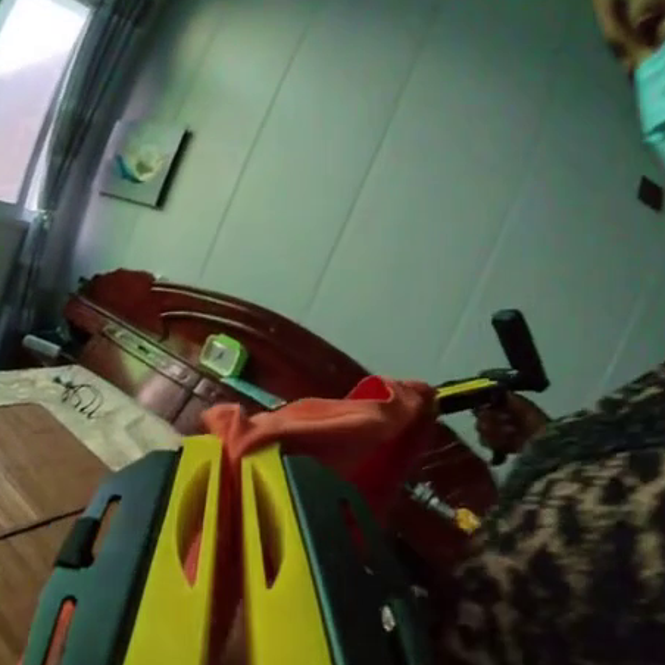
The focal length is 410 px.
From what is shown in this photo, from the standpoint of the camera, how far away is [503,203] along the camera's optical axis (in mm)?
2164

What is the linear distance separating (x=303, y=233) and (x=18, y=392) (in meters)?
1.864

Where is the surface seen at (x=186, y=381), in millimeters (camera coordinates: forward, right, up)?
(2268, -833, -265)

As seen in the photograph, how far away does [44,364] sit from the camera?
2.441 m

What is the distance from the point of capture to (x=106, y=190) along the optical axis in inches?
114.80

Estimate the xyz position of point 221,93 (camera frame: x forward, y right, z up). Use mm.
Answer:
(2738, -670, 1750)

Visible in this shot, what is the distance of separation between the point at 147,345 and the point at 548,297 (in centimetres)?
227.4

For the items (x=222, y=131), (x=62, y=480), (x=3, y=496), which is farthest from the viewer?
(x=222, y=131)

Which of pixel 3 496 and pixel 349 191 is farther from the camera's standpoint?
pixel 349 191

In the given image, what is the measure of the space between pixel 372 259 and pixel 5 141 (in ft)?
8.970

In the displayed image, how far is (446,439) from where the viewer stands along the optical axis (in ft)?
6.638

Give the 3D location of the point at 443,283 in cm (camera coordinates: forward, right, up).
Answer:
(220.7, 58.1, 26.9)

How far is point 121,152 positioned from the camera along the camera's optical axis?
2.900 m

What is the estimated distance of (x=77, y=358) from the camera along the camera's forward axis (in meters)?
2.466

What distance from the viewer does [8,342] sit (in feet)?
8.411

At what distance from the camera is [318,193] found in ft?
8.059

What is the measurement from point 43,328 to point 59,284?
1.329ft

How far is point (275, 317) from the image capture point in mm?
2385

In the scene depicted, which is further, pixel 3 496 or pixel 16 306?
pixel 16 306

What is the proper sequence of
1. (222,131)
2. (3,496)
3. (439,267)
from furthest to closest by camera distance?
(222,131) → (439,267) → (3,496)

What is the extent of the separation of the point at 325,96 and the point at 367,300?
134.3cm

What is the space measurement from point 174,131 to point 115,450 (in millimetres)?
2315
